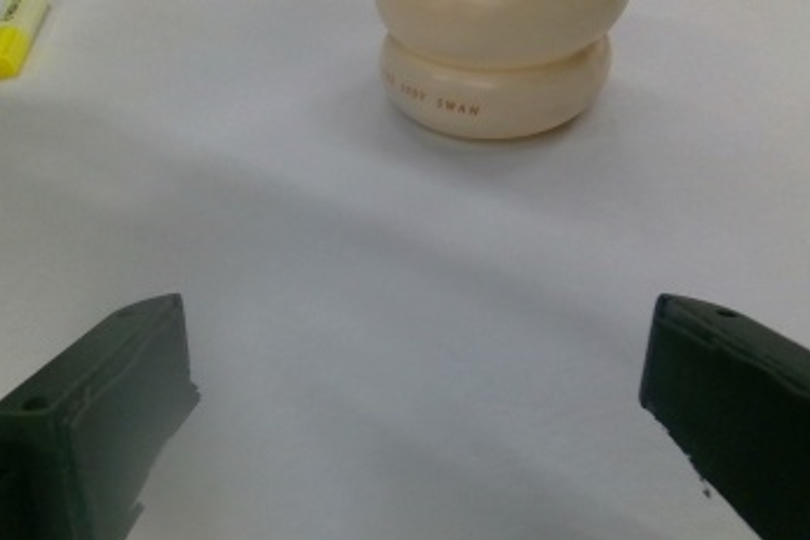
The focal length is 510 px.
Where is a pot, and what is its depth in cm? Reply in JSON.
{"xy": [494, 71], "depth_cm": 19.8}
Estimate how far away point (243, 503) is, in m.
0.132
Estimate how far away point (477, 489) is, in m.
0.129
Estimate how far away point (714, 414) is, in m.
0.076
